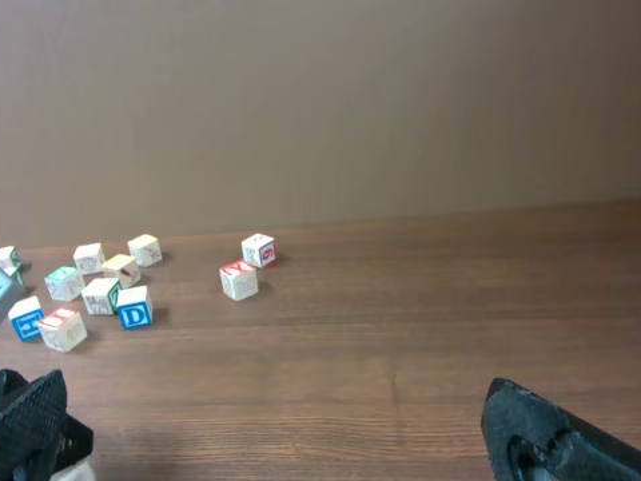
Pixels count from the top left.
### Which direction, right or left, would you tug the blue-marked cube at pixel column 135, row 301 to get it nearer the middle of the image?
right

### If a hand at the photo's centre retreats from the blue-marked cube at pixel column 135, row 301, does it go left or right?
right

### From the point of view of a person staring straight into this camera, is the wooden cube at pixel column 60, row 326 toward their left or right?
right

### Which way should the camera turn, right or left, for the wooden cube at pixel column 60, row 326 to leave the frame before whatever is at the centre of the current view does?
right

